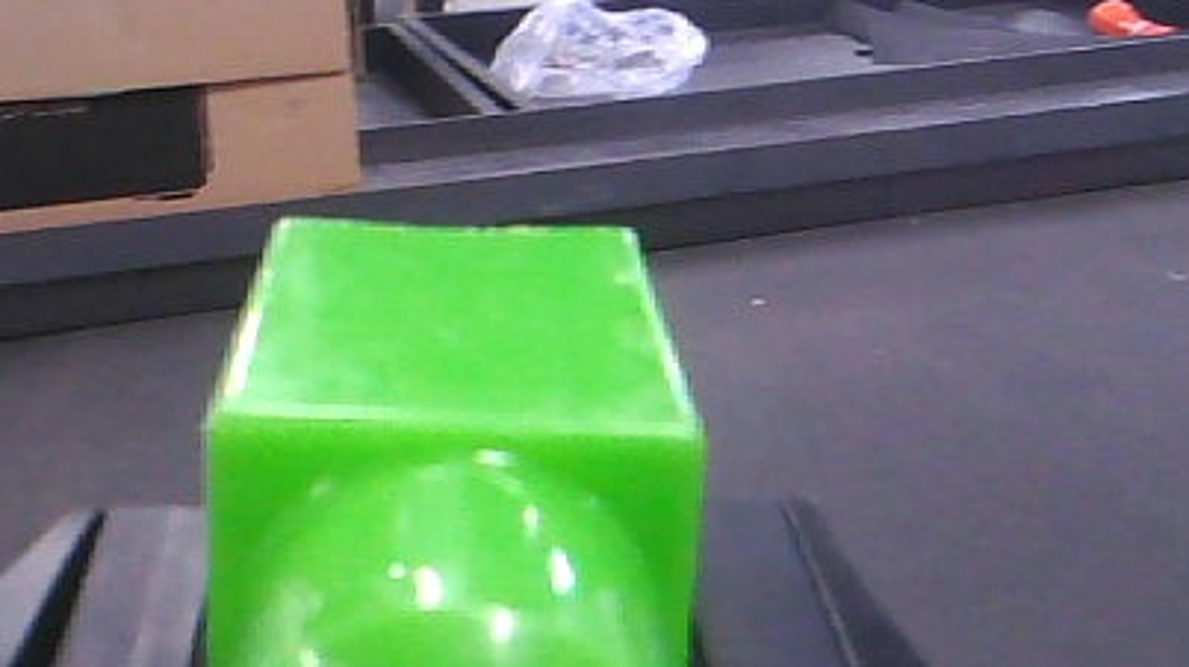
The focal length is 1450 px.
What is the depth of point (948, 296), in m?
1.000
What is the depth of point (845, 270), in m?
1.051
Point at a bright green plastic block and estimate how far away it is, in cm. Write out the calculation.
Location: (458, 438)
Endpoints: (211, 587), (691, 594)
Apparent span = √((691 - 211)² + (594 - 587)²) = 480 px
True span ≈ 3.0 cm
Depth = focal length × true span / apparent span = 1450 × 3.0 / 480 = 9.1 cm
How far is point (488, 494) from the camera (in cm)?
9.0
